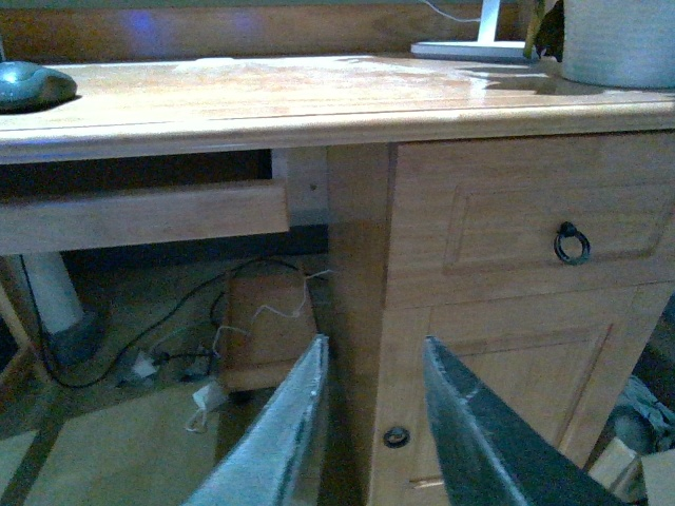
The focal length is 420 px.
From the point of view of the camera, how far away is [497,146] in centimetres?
39.5

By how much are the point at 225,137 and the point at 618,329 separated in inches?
22.34

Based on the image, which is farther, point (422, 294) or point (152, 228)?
point (422, 294)

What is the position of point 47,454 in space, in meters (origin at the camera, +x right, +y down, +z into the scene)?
(-0.616, 0.419, 0.883)

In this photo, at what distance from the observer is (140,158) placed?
1.182 feet

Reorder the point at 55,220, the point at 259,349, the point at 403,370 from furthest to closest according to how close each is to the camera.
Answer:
1. the point at 259,349
2. the point at 403,370
3. the point at 55,220

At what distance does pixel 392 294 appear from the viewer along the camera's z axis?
0.479 m

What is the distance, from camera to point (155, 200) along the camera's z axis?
0.355 m

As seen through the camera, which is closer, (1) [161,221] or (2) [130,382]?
(1) [161,221]

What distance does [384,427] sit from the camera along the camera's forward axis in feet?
1.994

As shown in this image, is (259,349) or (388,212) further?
(259,349)

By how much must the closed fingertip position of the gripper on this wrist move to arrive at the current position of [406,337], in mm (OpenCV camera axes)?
(77, 76, 417)

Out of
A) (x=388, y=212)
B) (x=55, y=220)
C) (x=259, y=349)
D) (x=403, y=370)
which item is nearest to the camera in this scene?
(x=55, y=220)

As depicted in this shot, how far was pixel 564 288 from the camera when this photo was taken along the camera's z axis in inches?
20.23

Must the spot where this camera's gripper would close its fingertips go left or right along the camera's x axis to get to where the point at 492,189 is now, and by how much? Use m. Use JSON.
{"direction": "right", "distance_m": 0.147}

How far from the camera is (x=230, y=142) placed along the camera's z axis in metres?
0.353

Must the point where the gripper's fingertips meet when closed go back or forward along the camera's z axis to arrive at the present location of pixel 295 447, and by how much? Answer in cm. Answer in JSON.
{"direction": "back", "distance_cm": 3.4}

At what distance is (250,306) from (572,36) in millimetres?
889

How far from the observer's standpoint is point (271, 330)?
3.390 feet

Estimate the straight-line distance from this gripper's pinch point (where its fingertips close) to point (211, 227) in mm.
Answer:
304

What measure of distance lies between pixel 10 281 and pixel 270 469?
111.9cm

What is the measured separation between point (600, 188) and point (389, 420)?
1.317 feet

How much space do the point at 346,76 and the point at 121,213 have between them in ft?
1.146

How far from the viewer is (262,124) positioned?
0.354 meters

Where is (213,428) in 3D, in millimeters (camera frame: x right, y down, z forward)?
(-276, 379, 929)

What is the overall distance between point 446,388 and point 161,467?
3.154ft

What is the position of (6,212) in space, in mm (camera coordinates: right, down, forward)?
(-267, -37, 336)
